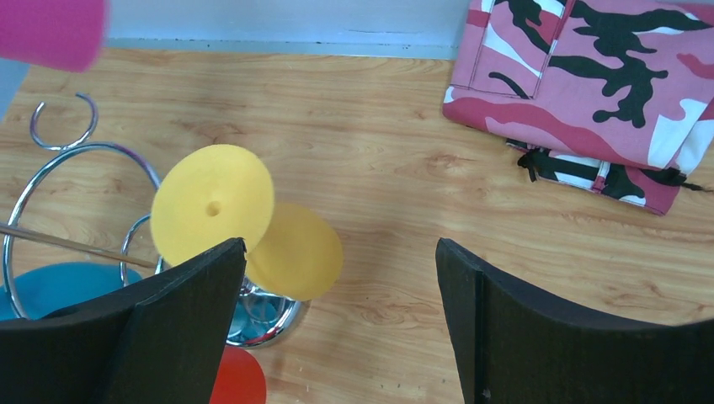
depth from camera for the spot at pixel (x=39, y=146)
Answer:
58 centimetres.
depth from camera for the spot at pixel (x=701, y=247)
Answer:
36 centimetres.
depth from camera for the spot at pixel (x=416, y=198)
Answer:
43 centimetres.
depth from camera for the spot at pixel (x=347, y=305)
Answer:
41 centimetres.
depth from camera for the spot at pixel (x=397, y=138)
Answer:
46 centimetres.
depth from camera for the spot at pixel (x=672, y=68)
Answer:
33 centimetres.
